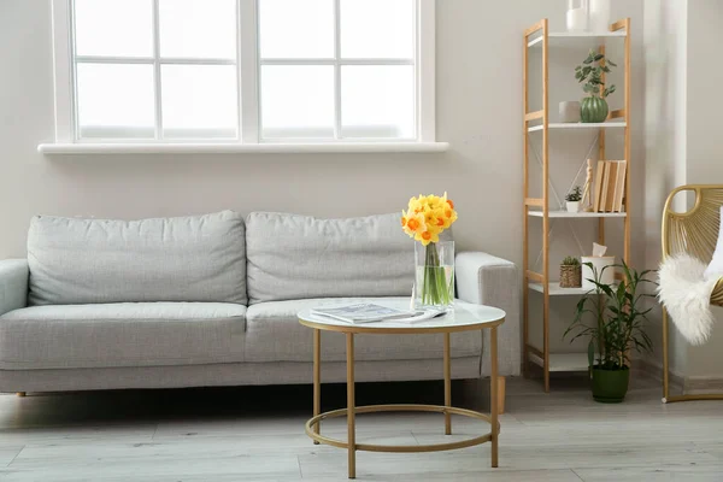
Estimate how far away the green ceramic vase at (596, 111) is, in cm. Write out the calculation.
Endpoints: (580, 109), (608, 109)
Real span: about 12.8 cm
Apparent span = 608 - 580 = 28 px
Focal length: about 900 px
Depth = focal length * real span / apparent span = 900 * 12.8 / 28 = 411.4 cm
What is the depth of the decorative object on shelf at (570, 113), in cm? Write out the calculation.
Endpoints: (569, 100), (569, 122)
Real span: about 10.0 cm
Apparent span = 122 - 100 = 22 px
Depth = focal length * real span / apparent span = 900 * 10.0 / 22 = 409.1 cm
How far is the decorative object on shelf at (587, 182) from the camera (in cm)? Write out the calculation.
Endpoints: (590, 158), (585, 211)
Real span: about 24.4 cm
Apparent span = sqrt((590 - 585)^2 + (211 - 158)^2) = 53 px
Depth = focal length * real span / apparent span = 900 * 24.4 / 53 = 414.3 cm
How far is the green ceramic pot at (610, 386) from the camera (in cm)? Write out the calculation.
Endpoints: (590, 383), (628, 383)
Real span: about 15.8 cm
Apparent span = 628 - 590 = 38 px
Depth = focal length * real span / apparent span = 900 * 15.8 / 38 = 374.2 cm
